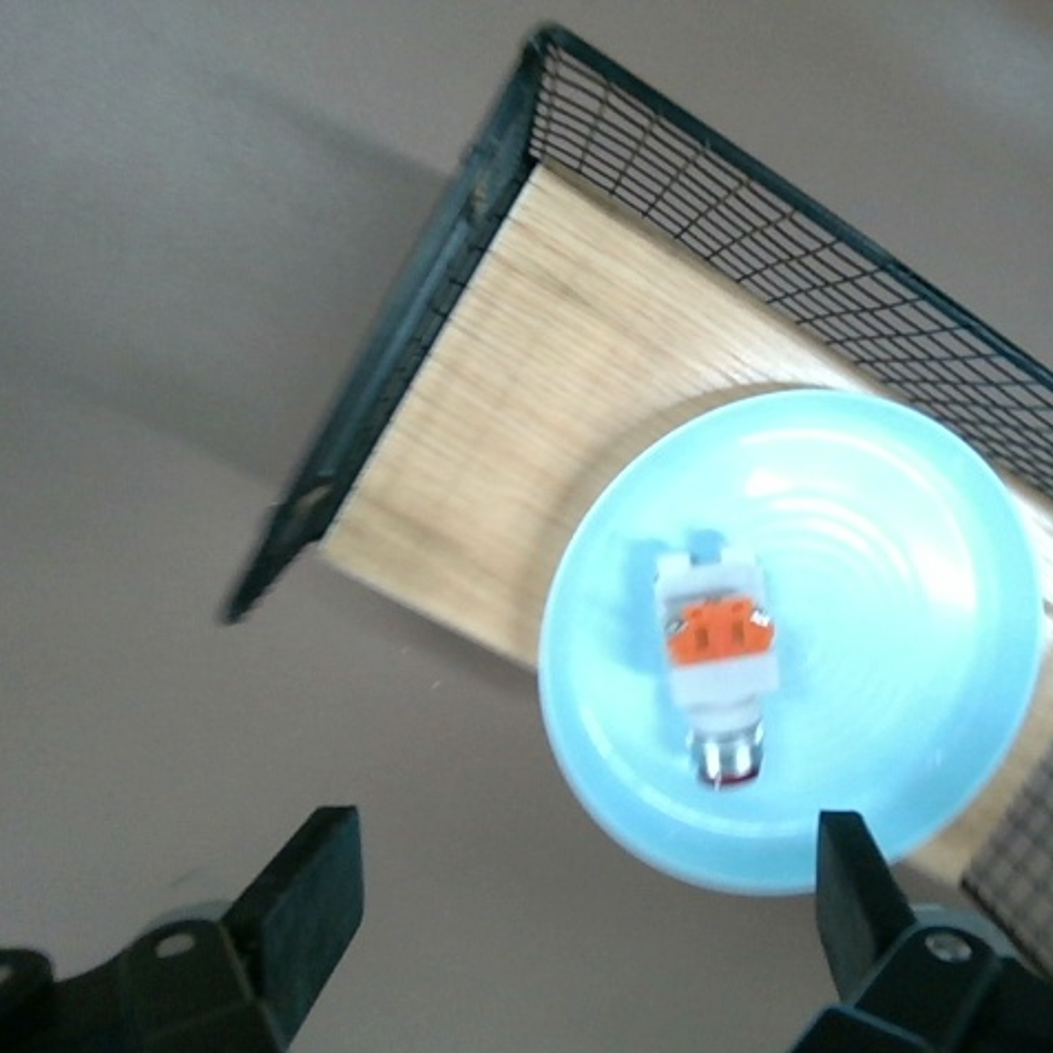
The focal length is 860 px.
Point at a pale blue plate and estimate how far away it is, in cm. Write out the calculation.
Pixel: (888, 540)
Edges: (548, 728), (1032, 551)
Apparent size = sqrt((1032 - 548)^2 + (728 - 551)^2) = 515 px
Real size ≈ 18.3 cm
Depth = focal length * real size / apparent size = 860 * 18.3 / 515 = 30.6 cm
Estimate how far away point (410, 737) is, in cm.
47.0
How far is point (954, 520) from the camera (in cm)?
31.2
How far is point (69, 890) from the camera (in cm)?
45.8
